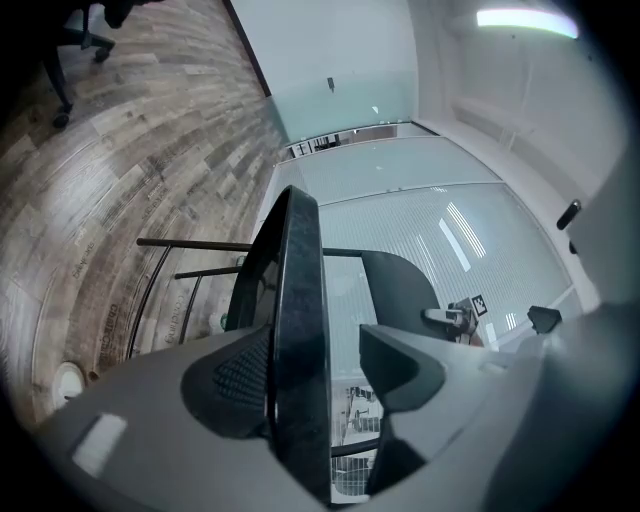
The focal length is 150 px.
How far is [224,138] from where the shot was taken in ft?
2.645

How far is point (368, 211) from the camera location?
0.916m

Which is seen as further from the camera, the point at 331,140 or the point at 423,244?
the point at 331,140

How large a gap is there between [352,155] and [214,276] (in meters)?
1.587

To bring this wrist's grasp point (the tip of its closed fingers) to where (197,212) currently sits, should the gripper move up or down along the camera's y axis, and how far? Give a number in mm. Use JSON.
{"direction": "up", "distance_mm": 264}

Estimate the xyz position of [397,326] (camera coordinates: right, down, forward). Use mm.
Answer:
(178, 161, 293)

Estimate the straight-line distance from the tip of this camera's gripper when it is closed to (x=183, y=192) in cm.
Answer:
83.8

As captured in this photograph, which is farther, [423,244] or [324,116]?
[324,116]

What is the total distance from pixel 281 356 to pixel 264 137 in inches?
80.36

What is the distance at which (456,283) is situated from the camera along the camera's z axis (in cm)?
54.7

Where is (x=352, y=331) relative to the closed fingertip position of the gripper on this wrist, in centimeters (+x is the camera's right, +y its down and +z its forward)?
(14.5, 28.4, 49.6)

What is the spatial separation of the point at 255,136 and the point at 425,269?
1.817m

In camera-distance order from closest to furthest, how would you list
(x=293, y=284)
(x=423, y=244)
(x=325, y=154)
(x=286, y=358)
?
(x=286, y=358), (x=293, y=284), (x=423, y=244), (x=325, y=154)

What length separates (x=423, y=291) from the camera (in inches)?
13.57

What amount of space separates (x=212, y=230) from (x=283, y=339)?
864 millimetres

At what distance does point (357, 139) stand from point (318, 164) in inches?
52.65

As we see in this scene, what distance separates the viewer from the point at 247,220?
3.463 ft

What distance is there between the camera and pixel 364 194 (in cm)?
100.6

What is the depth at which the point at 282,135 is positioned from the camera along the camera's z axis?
197.7 centimetres

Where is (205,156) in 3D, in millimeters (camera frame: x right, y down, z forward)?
(-646, -568, 658)

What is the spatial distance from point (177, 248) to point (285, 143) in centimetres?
240.4

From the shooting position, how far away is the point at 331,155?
1.469 metres

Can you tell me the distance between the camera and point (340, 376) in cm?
53.7

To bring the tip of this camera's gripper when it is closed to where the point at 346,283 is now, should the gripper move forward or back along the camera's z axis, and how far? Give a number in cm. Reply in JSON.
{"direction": "forward", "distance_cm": 61.4}

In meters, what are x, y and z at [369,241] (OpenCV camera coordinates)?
(0.288, -0.072, 0.804)

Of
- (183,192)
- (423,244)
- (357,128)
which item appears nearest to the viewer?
(183,192)
